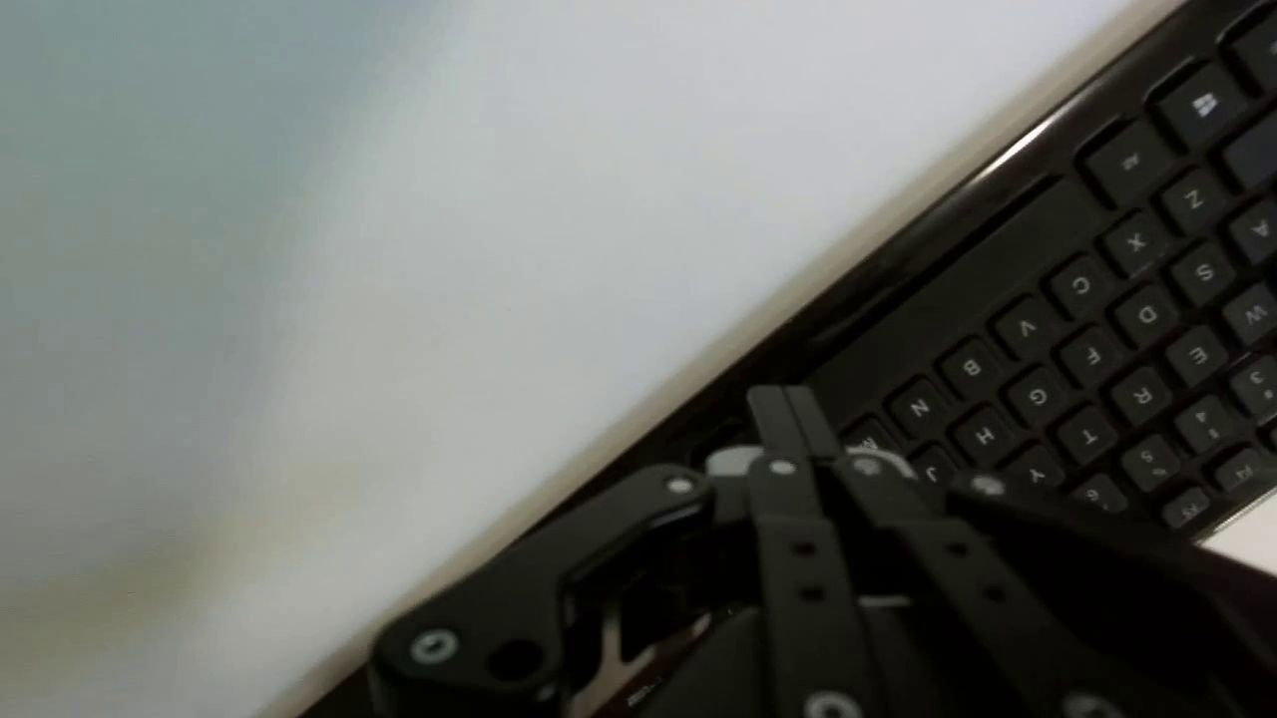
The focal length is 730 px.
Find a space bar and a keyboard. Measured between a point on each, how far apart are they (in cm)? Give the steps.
Space bar: at (906, 340), depth ≈ 21.1 cm
Keyboard: at (1040, 345), depth ≈ 21.0 cm
Difference in the image plane ≈ 3.8 cm
Depth difference = 21.1 − 21.0 = 0.1 cm
Total distance = √(difference in the image plane² + depth difference²) = √(3.8² + 0.1²) = 3.8 cm
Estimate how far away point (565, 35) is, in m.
0.204
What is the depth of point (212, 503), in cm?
23.2
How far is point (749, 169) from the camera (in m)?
0.213
